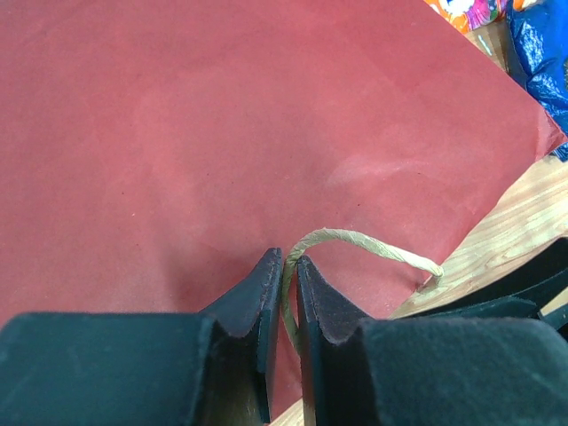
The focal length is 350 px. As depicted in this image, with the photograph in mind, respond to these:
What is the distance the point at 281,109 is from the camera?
169 millimetres

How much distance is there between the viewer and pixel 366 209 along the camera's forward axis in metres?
0.164

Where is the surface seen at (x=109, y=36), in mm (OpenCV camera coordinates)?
(-88, -88, 168)

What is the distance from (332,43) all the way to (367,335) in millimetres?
180

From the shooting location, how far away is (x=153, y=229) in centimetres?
15.1

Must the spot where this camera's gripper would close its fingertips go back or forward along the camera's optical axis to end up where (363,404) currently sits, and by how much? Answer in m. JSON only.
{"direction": "back", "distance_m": 0.114}

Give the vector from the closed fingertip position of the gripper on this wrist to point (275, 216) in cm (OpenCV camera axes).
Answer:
(-0.6, -1.8, 0.9)

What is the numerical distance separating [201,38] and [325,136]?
8.0 cm

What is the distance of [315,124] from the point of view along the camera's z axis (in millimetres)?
170

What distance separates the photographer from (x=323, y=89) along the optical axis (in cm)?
17.4

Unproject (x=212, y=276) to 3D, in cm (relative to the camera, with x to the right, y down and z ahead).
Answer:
(-3.3, 2.6, 15.0)

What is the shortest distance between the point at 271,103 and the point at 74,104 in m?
0.092

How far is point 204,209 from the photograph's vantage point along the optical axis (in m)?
0.156

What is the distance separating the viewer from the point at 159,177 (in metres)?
0.157

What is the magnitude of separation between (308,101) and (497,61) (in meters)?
0.324

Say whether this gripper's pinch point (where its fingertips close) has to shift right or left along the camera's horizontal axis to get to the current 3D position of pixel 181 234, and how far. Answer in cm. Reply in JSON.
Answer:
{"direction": "left", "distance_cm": 4.7}

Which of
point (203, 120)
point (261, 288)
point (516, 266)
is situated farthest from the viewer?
point (516, 266)

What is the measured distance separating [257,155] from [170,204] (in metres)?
0.046

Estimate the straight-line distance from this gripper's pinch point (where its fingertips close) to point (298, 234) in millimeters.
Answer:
14

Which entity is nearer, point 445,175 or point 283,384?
point 283,384

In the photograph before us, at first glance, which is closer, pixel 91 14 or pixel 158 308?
pixel 158 308

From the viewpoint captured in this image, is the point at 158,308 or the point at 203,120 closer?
the point at 158,308

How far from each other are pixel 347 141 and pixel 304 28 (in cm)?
6.5

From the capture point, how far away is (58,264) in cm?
14.3

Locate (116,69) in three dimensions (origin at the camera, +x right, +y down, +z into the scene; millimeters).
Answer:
(-83, -71, 165)

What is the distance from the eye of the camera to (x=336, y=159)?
0.168 meters

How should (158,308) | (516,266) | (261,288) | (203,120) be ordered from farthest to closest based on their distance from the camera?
(516,266)
(203,120)
(158,308)
(261,288)
